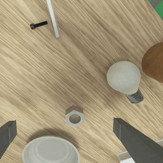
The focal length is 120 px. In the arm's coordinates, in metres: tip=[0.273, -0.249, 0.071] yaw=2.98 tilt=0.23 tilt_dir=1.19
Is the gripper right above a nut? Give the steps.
Nut: at (76, 120)
Where the gripper would land: (66, 102)
Error right in the picture ≈ 0.015 m
Error up in the picture ≈ -0.027 m
Picture right, in the arm's axes = (cos(yaw), sin(yaw)) = (cos(2.98), sin(2.98)) = (-0.987, 0.161)
Picture up, in the arm's axes = (-sin(yaw), cos(yaw)) = (-0.161, -0.987)
Move = error right × picture right + error up × picture up = 0.015 × (-0.987, 0.161) + (-0.027) × (-0.161, -0.987) = (-0.010, 0.029) m
Target = tip + move = (0.273, -0.249) + (-0.010, 0.029) = (0.263, -0.220) m
Length of the move = √((-0.010)² + 0.029²) = 0.031 m
Lined up (within 0.02 m)? 0.031 ≥ 0.02, so no
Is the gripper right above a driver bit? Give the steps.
Driver bit: at (53, 18)
Where the gripper would land: (66, 102)
Error right in the picture ≈ -0.014 m
Error up in the picture ≈ 0.109 m
Picture right, in the arm's axes = (cos(yaw), sin(yaw)) = (cos(2.98), sin(2.98)) = (-0.987, 0.161)
Picture up, in the arm's axes = (-sin(yaw), cos(yaw)) = (-0.161, -0.987)
Move = error right × picture right + error up × picture up = -0.014 × (-0.987, 0.161) + 0.109 × (-0.161, -0.987) = (-0.004, -0.110) m
Target = tip + move = (0.273, -0.249) + (-0.004, -0.110) = (0.269, -0.359) m
Length of the move = √((-0.004)² + (-0.110)²) = 0.110 m
Lined up (within 0.02 m)? 0.110 ≥ 0.02, so no
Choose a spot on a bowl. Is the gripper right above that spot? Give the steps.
Bowl: at (50, 151)
Where the gripper would land: (66, 102)
Error right in the picture ≈ -0.028 m
Error up in the picture ≈ -0.094 m
Picture right, in the arm's axes = (cos(yaw), sin(yaw)) = (cos(2.98), sin(2.98)) = (-0.987, 0.161)
Picture up, in the arm's axes = (-sin(yaw), cos(yaw)) = (-0.161, -0.987)
Move = error right × picture right + error up × picture up = -0.028 × (-0.987, 0.161) + (-0.094) × (-0.161, -0.987) = (0.043, 0.088) m
Target = tip + move = (0.273, -0.249) + (0.043, 0.088) = (0.316, -0.161) m
Length of the move = √(0.043² + 0.088²) = 0.098 m
Lined up (within 0.02 m)? 0.098 ≥ 0.02, so no
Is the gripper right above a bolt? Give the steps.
Bolt: at (38, 24)
Where the gripper would land: (66, 102)
Error right in the picture ≈ -0.031 m
Error up in the picture ≈ 0.103 m
Picture right, in the arm's axes = (cos(yaw), sin(yaw)) = (cos(2.98), sin(2.98)) = (-0.987, 0.161)
Picture up, in the arm's axes = (-sin(yaw), cos(yaw)) = (-0.161, -0.987)
Move = error right × picture right + error up × picture up = -0.031 × (-0.987, 0.161) + 0.103 × (-0.161, -0.987) = (0.014, -0.107) m
Target = tip + move = (0.273, -0.249) + (0.014, -0.107) = (0.287, -0.356) m
Length of the move = √(0.014² + (-0.107)²) = 0.108 m
Lined up (within 0.02 m)? 0.108 ≥ 0.02, so no
